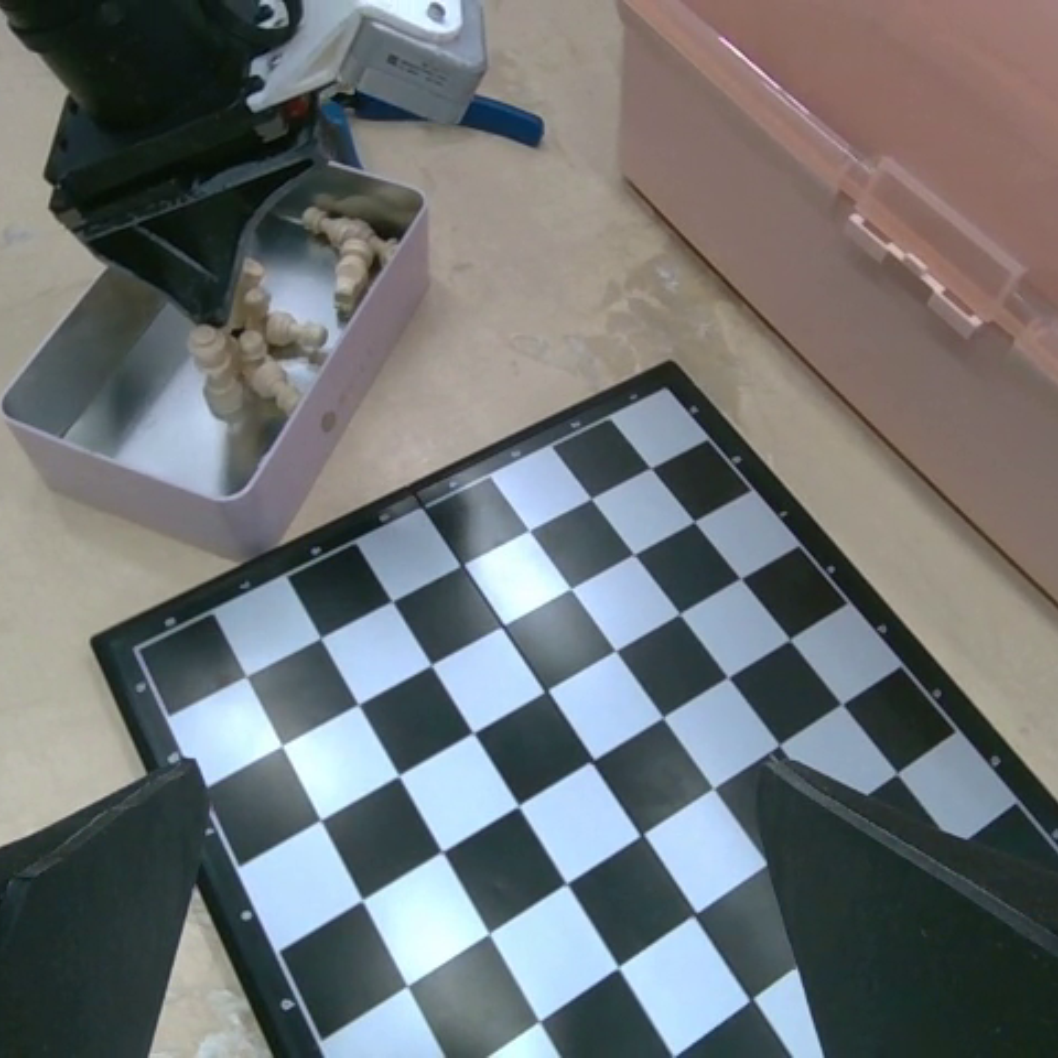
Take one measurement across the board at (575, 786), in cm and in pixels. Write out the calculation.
True size ≈ 28.5 cm
Endpoints: (230, 953), (905, 628)
Size in pixels = √((905 − 230)² + (953 − 628)²) = 749 px
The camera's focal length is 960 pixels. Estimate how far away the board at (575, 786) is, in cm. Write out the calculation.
Distance from the camera = focal length × true size ÷ size in pixels = 960 × 28.5 ÷ 749 = 36.5 cm
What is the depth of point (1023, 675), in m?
0.398
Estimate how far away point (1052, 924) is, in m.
0.076
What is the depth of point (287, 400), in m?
0.435
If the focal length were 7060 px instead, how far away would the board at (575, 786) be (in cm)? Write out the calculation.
Distance from the camera = focal length × true size ÷ size in pixels = 7060 × 28.5 ÷ 749 = 268.6 cm
